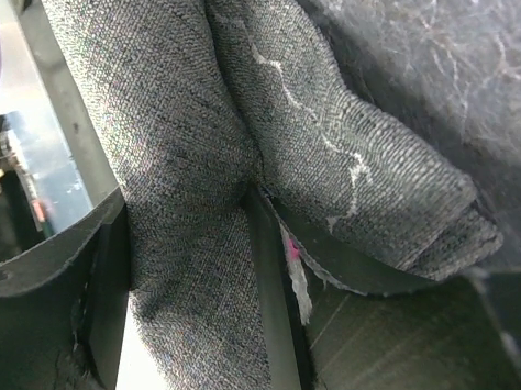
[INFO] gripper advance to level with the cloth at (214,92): 0.9 cm
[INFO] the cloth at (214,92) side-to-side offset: right 0.7 cm
